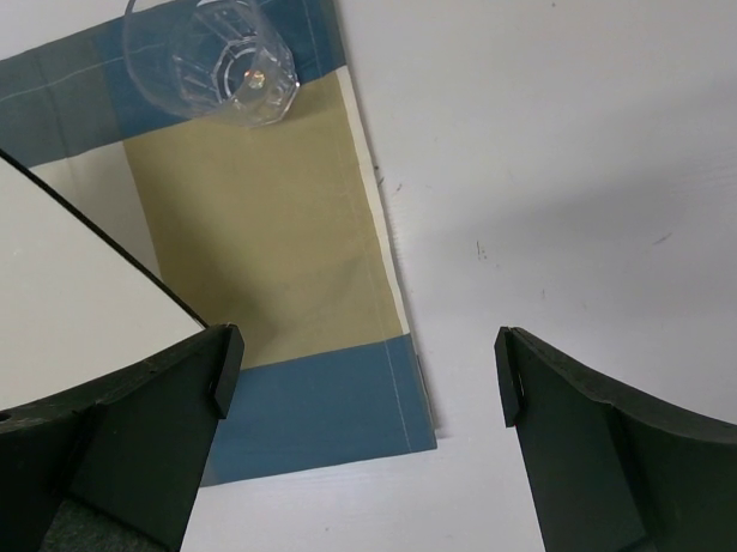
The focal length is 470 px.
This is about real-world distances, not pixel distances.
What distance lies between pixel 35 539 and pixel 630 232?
33.9 cm

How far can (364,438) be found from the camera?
0.36m

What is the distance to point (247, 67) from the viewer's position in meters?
0.34

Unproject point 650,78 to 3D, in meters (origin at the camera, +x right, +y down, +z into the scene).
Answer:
(0.184, -0.129, 0.298)

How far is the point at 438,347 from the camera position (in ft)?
1.14

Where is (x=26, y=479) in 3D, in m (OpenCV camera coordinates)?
(-0.048, 0.029, 0.068)

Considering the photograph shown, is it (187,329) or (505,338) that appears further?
(187,329)

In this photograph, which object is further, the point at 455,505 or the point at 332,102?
the point at 455,505

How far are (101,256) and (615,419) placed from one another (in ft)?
1.06

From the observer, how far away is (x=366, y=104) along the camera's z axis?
333mm

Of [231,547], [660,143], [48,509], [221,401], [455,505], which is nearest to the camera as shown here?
[48,509]

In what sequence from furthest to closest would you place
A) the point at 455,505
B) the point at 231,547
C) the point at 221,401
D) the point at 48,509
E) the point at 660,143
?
the point at 231,547 > the point at 455,505 > the point at 660,143 > the point at 221,401 > the point at 48,509

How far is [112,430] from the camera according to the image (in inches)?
3.45

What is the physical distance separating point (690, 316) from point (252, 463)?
1.129ft

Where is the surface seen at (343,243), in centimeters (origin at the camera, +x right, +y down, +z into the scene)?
(-1.8, -2.4, 34.6)

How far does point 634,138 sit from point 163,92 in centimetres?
33.3

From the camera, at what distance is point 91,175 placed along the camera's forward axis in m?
0.38

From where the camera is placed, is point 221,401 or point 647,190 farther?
point 647,190

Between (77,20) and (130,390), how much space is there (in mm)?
387

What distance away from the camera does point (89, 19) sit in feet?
1.18

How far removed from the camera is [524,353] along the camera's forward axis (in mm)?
126

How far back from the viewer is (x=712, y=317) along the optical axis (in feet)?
1.01

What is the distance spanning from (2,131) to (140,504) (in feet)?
1.36
